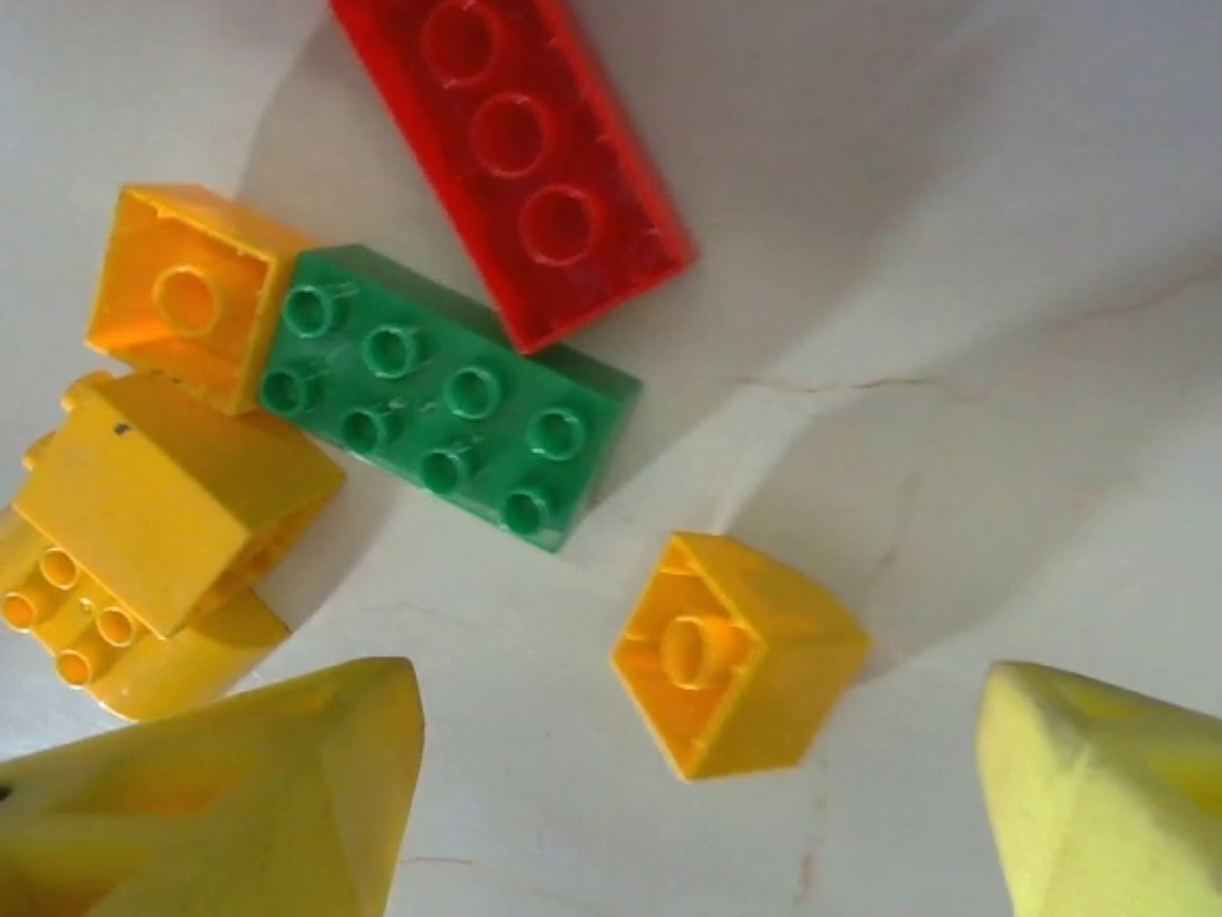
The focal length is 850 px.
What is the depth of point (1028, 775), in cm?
8.2
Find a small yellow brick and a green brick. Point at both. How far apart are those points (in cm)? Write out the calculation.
Small yellow brick: at (737, 653), depth ≈ 14.9 cm
Green brick: at (445, 397), depth ≈ 14.8 cm
Gap in the image plane ≈ 6.8 cm
Depth gap = 14.9 − 14.8 = 0.1 cm
Distance = √(gap in the image plane² + depth gap²) = √(6.8² + 0.1²) = 6.8 cm
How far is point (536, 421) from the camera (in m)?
0.14
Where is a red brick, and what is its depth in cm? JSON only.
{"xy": [510, 115], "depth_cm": 13.4}
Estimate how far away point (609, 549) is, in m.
0.17
